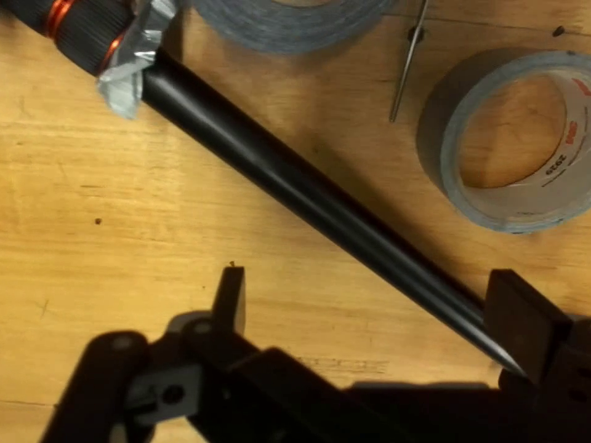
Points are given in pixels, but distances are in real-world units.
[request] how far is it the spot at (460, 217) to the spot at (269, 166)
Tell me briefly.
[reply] Around 13.6 centimetres.
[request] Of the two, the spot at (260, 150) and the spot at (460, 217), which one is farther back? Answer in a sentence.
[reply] That would be the spot at (460, 217).
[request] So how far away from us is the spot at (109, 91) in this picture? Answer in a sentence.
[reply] That's 19.7 centimetres.
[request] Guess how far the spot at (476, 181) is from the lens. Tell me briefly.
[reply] Depth: 28.5 centimetres.
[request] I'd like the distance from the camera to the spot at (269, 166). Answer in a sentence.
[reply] Its depth is about 23.5 centimetres.
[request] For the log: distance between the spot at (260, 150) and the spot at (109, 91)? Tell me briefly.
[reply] Best guess: 7.6 centimetres.
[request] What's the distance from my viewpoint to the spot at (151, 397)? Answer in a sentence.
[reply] The spot at (151, 397) sits about 10.9 centimetres away.
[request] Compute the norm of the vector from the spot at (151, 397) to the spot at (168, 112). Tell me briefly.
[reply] Looks like 15.4 centimetres.
